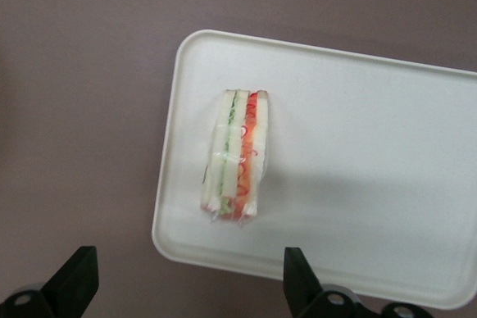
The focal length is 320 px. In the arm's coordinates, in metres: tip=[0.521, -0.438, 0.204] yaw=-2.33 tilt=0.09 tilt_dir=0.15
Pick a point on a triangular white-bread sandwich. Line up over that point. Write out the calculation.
Triangular white-bread sandwich: pixel (235, 167)
Where the gripper would land: (210, 197)
Gap right in the image: about 0.021 m
Gap up in the image: about 0.023 m
Image right, in the arm's axes = (cos(yaw), sin(yaw)) = (cos(-2.33), sin(-2.33)) = (-0.688, -0.725)
Image up, in the arm's axes = (-sin(yaw), cos(yaw)) = (0.725, -0.688)
Move = gap right * image right + gap up * image up = 0.021 * (-0.688, -0.725) + 0.023 * (0.725, -0.688) = (0.002, -0.031) m
New position = tip + move = (0.521, -0.438) + (0.002, -0.031) = (0.523, -0.469) m
Distance to move = sqrt(0.002^2 + (-0.031)^2) = 0.031 m
Already lined up (within 0.02 m)? 0.031 >= 0.02, so no
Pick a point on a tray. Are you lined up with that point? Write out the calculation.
Tray: pixel (368, 188)
Where the gripper would land: (210, 197)
Gap right in the image: about 0.170 m
Gap up in the image: about -0.015 m (as if seen from straight overhead; perspective puts the point's pixel above the landing spot)
Image right, in the arm's axes = (cos(yaw), sin(yaw)) = (cos(-2.33), sin(-2.33)) = (-0.688, -0.725)
Image up, in the arm's axes = (-sin(yaw), cos(yaw)) = (0.725, -0.688)
Move = gap right * image right + gap up * image up = 0.170 * (-0.688, -0.725) + (-0.015) * (0.725, -0.688) = (-0.128, -0.113) m
New position = tip + move = (0.521, -0.438) + (-0.128, -0.113) = (0.393, -0.551) m
Distance to move = sqrt((-0.128)^2 + (-0.113)^2) = 0.171 m
Lined up (within 0.02 m)? 0.171 >= 0.02, so no
